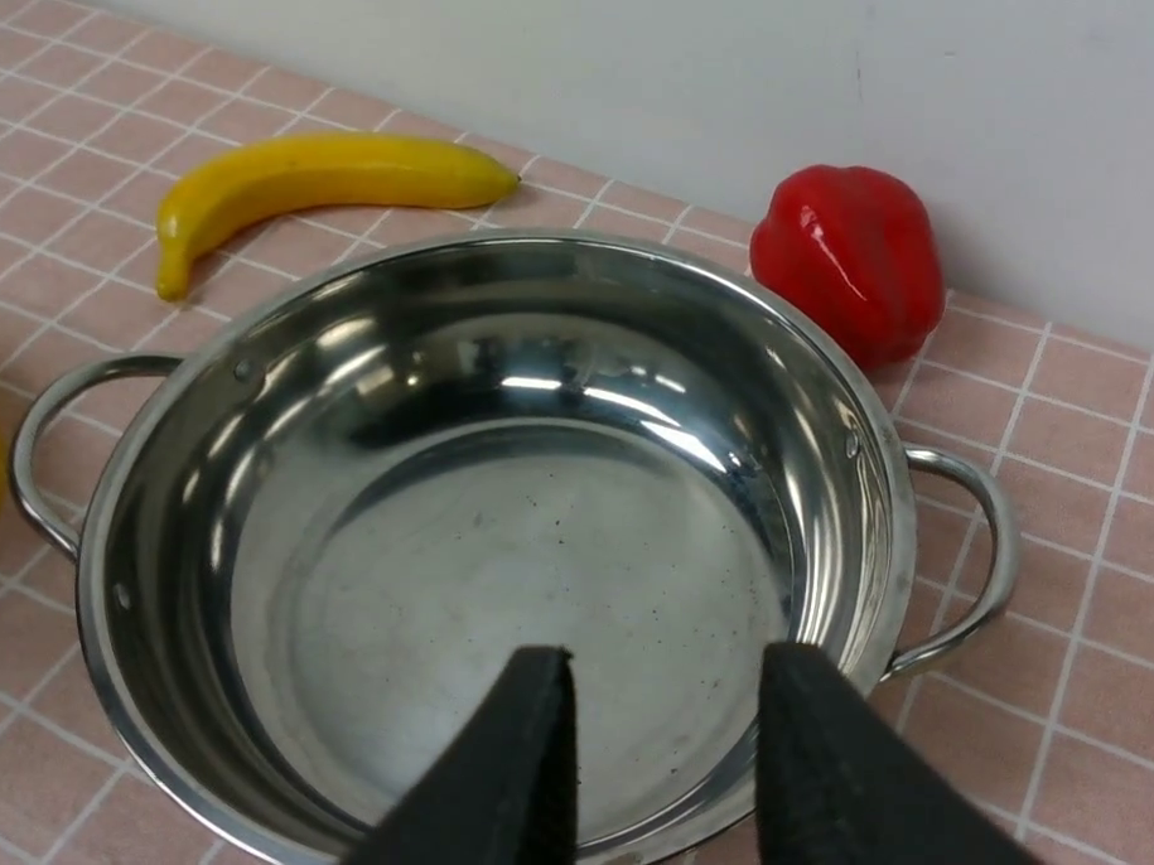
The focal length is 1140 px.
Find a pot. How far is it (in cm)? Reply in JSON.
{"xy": [174, 501], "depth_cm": 41.8}
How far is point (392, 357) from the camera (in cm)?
48.9
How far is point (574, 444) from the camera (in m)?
0.494
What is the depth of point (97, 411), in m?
0.540
